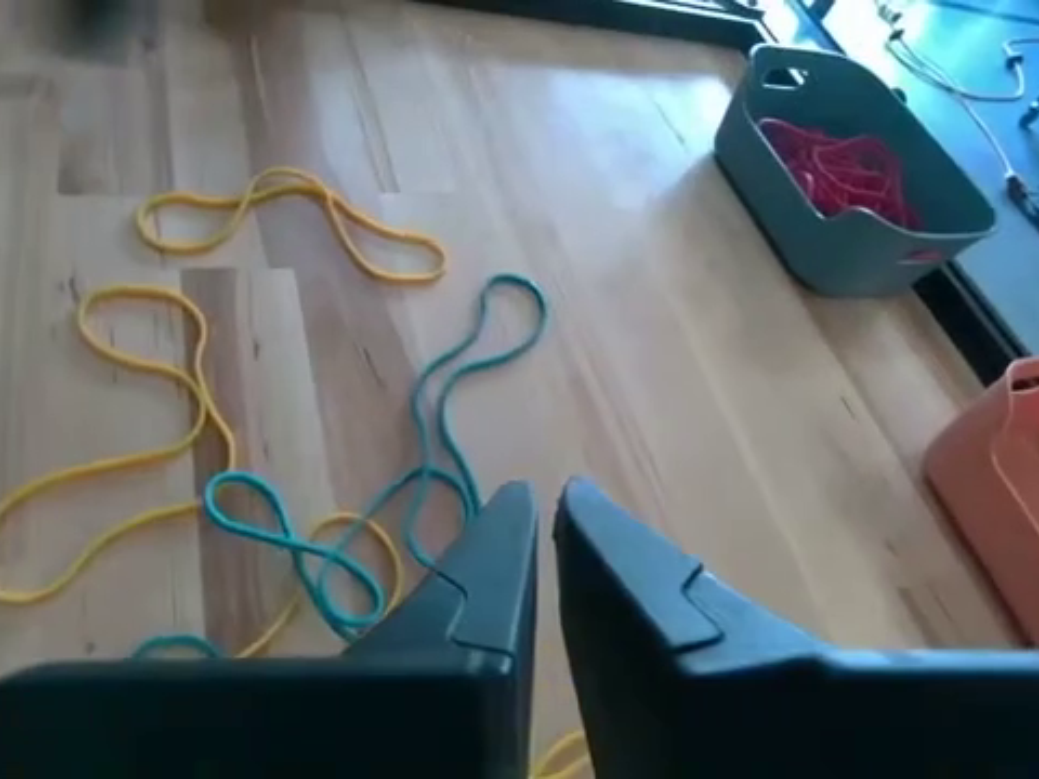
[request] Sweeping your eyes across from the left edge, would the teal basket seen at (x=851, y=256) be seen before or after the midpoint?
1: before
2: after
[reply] 2
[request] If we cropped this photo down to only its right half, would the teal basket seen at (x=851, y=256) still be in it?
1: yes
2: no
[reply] 1
